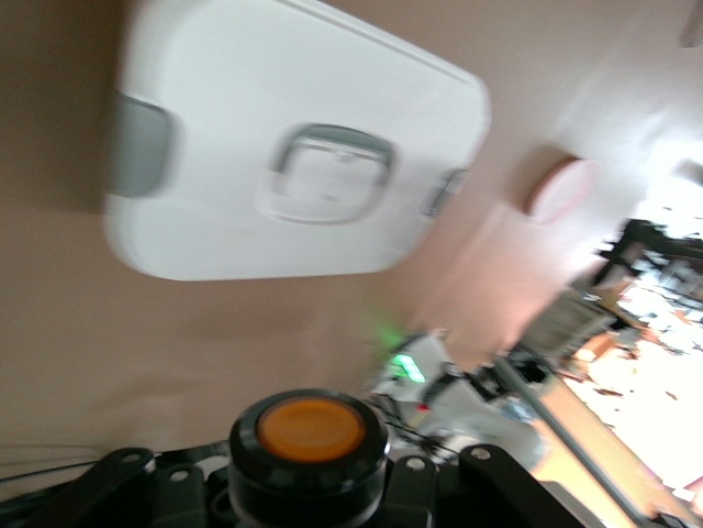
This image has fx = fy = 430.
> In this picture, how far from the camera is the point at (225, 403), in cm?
83 cm
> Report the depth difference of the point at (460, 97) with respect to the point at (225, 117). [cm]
12 cm
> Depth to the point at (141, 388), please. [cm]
66 cm
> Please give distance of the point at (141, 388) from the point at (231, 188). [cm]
48 cm
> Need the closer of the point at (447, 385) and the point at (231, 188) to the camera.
The point at (231, 188)
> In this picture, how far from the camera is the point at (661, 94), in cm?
92 cm
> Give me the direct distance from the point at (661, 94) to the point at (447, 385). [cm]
81 cm
